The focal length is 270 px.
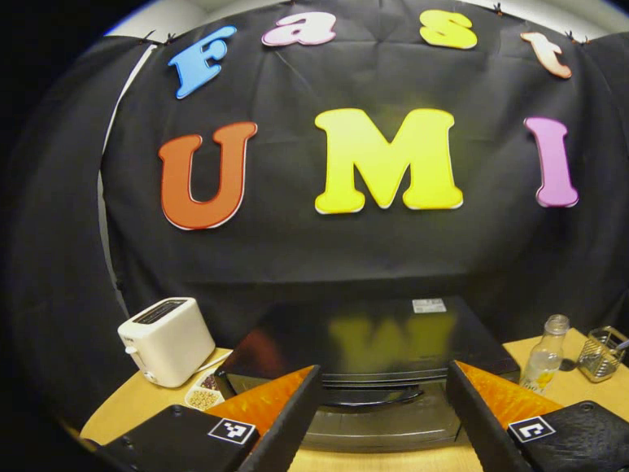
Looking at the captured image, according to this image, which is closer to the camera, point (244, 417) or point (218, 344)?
point (244, 417)

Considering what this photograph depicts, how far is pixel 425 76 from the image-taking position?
0.517 m

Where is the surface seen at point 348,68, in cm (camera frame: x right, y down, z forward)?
(4.9, -50.0, 55.1)

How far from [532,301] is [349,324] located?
529 mm

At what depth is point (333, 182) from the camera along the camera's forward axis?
55.7cm

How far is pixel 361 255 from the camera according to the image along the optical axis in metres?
0.547

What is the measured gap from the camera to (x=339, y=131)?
55.2cm

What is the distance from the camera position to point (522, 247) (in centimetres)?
46.6

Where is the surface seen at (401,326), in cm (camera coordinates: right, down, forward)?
(10.4, 12.9, 29.2)

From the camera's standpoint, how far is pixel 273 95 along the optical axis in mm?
582

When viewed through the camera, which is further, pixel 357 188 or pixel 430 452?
pixel 357 188

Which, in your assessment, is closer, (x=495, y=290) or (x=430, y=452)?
(x=430, y=452)

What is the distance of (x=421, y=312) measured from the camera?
1.059 feet

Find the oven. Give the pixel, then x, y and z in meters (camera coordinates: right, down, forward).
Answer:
(370,368), at (0.046, 0.141, 0.211)

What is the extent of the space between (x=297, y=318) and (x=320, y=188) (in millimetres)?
322

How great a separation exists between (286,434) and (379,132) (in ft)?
1.976

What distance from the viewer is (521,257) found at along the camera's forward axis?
0.469 m

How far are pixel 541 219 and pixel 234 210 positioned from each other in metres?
0.740
